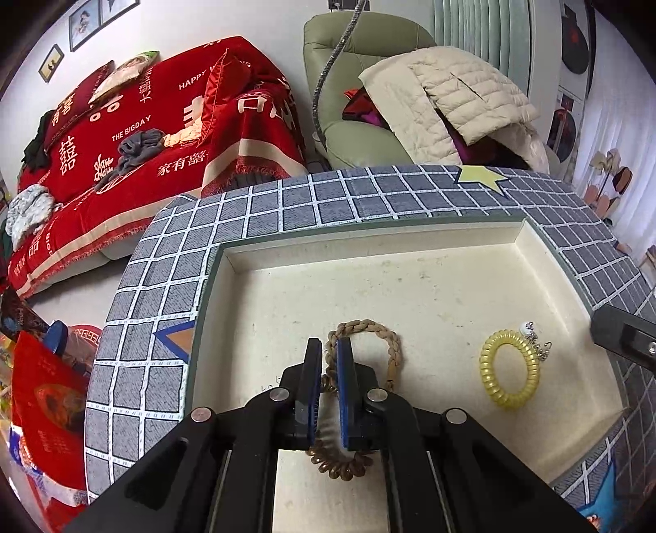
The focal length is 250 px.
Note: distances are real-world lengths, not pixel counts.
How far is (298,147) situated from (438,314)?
738mm

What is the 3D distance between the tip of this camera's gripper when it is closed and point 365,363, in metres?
0.036

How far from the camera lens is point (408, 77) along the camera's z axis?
0.483 metres

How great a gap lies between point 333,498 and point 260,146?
810 mm

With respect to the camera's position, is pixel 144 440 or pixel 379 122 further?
pixel 379 122

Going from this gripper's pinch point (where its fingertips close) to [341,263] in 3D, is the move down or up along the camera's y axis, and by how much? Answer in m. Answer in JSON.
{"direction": "up", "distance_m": 0.049}

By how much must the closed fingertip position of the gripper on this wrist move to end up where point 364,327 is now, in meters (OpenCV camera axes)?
(0.023, -0.003, 0.037)

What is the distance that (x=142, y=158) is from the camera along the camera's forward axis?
0.793 meters

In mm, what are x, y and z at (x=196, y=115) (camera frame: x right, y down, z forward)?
(-690, -848, 954)

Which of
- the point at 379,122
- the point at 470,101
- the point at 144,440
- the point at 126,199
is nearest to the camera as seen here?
the point at 144,440

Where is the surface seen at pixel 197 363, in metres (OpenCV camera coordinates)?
(-0.079, 0.050, 0.130)

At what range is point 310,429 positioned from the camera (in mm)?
69

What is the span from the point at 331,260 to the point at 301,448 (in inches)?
6.40

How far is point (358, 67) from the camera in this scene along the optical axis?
797mm

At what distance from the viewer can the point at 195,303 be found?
0.196m

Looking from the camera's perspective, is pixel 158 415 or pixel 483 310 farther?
pixel 483 310

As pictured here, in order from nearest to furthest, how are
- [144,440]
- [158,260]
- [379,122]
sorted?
[144,440] → [158,260] → [379,122]

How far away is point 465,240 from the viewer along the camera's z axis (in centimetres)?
21.0

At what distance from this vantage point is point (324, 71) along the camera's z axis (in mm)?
515

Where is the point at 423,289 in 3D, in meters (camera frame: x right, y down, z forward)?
(0.072, 0.007, 0.188)

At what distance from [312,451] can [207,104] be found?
3.504 ft

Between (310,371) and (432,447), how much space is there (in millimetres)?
54

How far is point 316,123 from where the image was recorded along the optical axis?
0.673m

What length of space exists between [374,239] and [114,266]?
4.821 ft

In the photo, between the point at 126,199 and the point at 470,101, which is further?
the point at 126,199

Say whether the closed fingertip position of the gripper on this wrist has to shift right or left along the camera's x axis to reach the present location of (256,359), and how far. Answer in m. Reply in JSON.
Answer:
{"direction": "left", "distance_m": 0.050}

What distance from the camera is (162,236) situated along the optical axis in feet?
0.867
